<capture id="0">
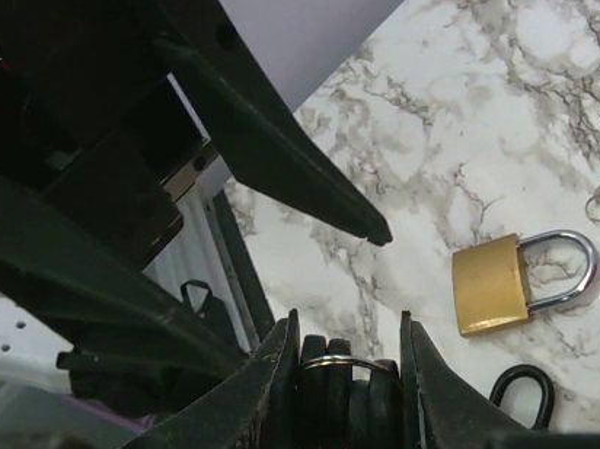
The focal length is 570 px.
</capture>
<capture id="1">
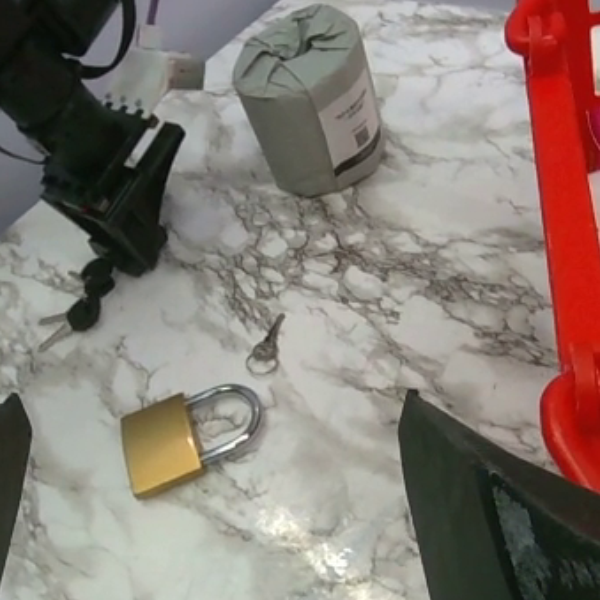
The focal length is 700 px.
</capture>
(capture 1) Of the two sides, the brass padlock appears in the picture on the left.
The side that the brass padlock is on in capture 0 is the right.
